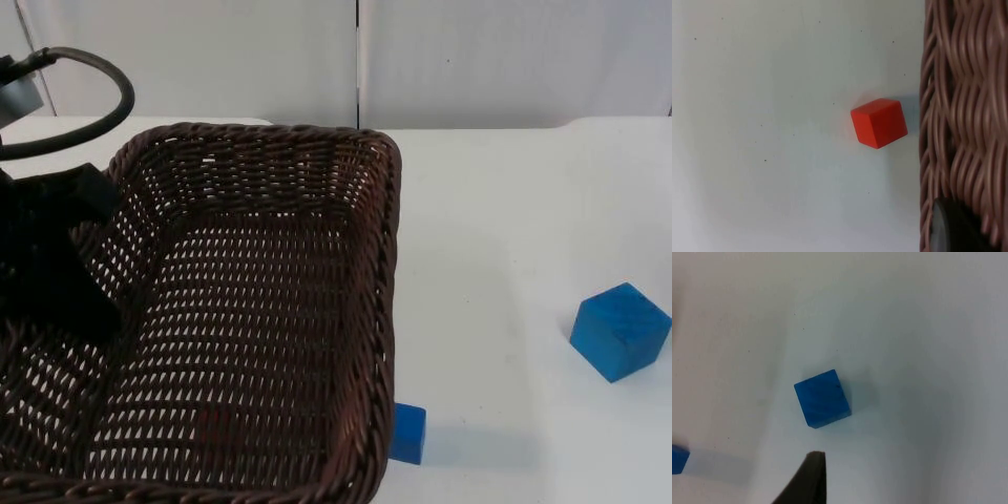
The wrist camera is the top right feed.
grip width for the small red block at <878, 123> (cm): 3.9
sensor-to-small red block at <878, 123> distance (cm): 23.6
